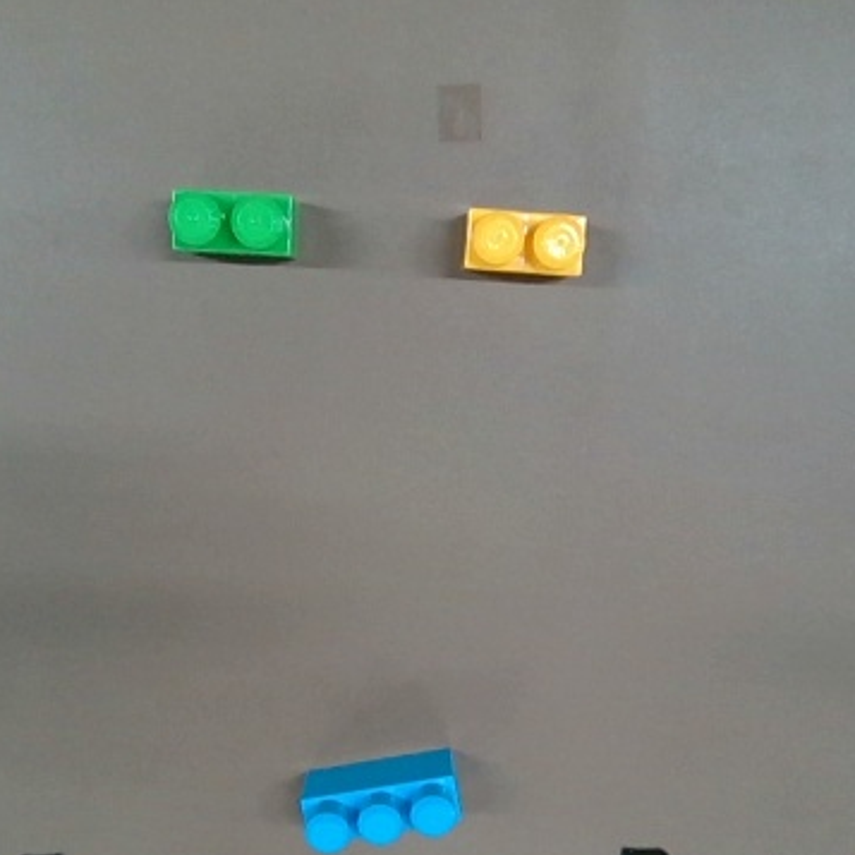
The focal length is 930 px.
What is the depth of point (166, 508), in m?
0.554
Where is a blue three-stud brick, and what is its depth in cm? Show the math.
Location: (379, 798)
Edge pixels: (300, 815), (461, 789)
Size in the image = √((461 - 300)² + (815 - 789)²) = 163 px
True size ≈ 9.8 cm
Depth = focal length × true size / size in the image = 930 × 9.8 / 163 = 55.9 cm
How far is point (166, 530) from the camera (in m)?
0.557
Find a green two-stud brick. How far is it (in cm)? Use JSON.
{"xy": [235, 226], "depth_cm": 47.1}
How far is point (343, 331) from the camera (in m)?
0.532
